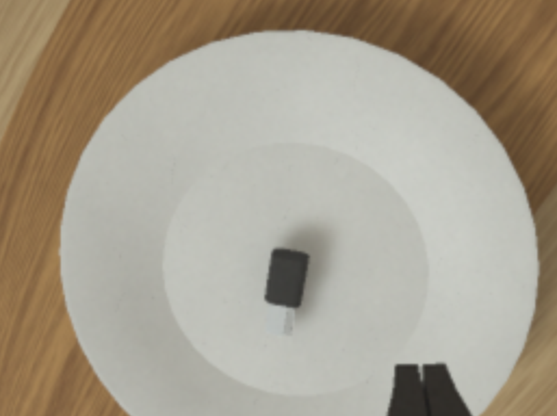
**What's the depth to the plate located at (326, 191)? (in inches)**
Roughly 9.4 inches.

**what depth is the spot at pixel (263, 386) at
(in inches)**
The camera is 10.4 inches from the spot at pixel (263, 386).

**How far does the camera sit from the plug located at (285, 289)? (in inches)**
9.3 inches or so.

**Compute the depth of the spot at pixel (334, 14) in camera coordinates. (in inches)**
It's 8.9 inches away.

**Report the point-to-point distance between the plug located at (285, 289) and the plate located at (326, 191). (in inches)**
Straight line: 1.8 inches.

